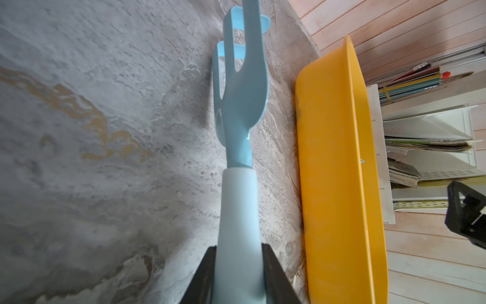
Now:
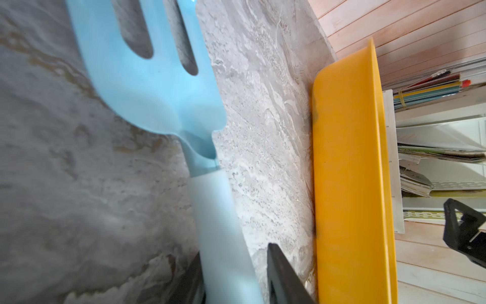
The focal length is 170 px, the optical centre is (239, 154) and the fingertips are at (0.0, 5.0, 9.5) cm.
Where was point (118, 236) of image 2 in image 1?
[89, 240]
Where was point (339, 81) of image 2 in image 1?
[319, 78]
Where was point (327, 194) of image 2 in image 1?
[312, 189]
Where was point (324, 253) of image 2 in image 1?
[312, 247]
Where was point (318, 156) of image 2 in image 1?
[302, 153]
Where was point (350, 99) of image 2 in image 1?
[329, 96]
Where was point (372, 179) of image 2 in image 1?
[352, 172]
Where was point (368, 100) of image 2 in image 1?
[346, 96]
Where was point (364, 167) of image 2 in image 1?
[344, 161]
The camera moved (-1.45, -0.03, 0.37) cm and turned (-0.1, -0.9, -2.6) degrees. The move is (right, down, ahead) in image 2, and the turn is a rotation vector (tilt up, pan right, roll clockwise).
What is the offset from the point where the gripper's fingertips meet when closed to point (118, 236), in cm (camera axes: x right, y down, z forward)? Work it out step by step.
Same point in image 1: (89, 240)
Lens distortion: small
Without the rotation = (89, 240) rotated by (0.1, 0.9, 2.6) degrees = (90, 232)
Parallax in x = 90 − 118 = -28 px
Pixels from centre = 90 − 239 = -149 px
Depth = (focal length × move right − pixels from centre × move ahead) ÷ parallax = (170 × (-1.45) − (-149) × 0.37) ÷ (-28) = (-246.5 − (-55.13)) ÷ (-28) = -191.37 ÷ (-28) = 6.8 cm
Right of the camera ≈ -4.8 cm
Down from the camera ≈ 3.1 cm
From the fingertips = (right, down, depth) − fingertips = (-4.8, 3.1, 6.8) − (0.0, 5.0, 9.5) = (-4.8, -1.9, -2.7) cm
Would closing now pinch that exact spot? no
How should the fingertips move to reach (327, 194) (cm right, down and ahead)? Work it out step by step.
Same point in image 1: (312, 189)
Lens distortion: small
Without the rotation = (312, 189) rotated by (0.1, 0.9, 2.6) degrees = (313, 192)
Parallax in x = 313 − 327 = -14 px
Pixels from centre = 313 − 239 = 74 px
Depth = (focal length × move right − pixels from centre × move ahead) ÷ parallax = (170 × (-1.45) − 74 × 0.37) ÷ (-14) = (-246.5 − 27.38) ÷ (-14) = -273.88 ÷ (-14) = 19.6 cm
Right of the camera ≈ 10.2 cm
Down from the camera ≈ 4.3 cm
From the fingertips = (right, down, depth) − fingertips = (10.2, 4.3, 19.6) − (0.0, 5.0, 9.5) = (10.2, -0.7, 10.1) cm
Would closing now pinch that exact spot? no
